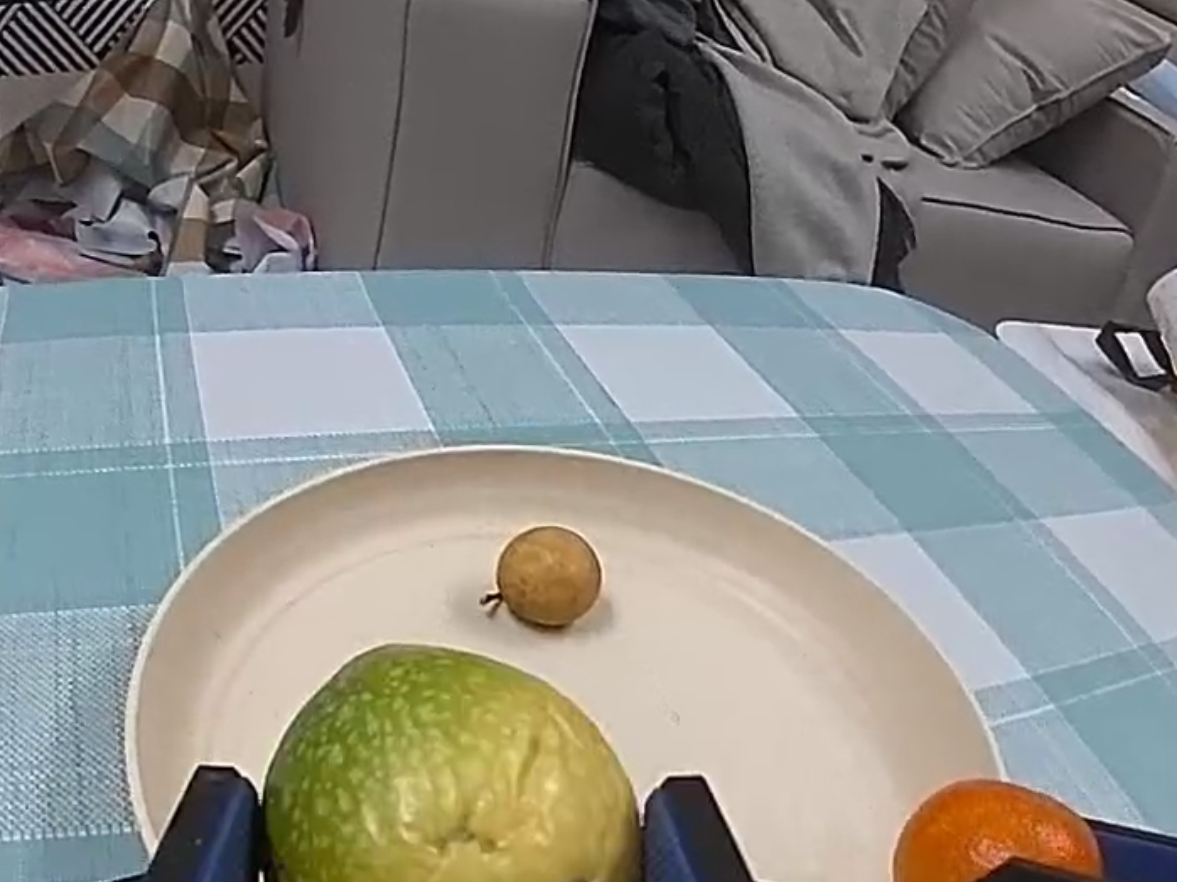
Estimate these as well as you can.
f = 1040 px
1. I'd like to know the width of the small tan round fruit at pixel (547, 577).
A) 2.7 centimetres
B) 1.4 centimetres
A
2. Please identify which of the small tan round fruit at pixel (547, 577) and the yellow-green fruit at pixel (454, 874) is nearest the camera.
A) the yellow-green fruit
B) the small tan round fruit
A
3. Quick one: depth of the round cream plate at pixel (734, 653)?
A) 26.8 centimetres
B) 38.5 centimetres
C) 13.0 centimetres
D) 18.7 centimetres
A
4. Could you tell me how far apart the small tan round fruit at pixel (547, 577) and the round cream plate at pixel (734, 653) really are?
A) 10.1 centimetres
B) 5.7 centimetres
B
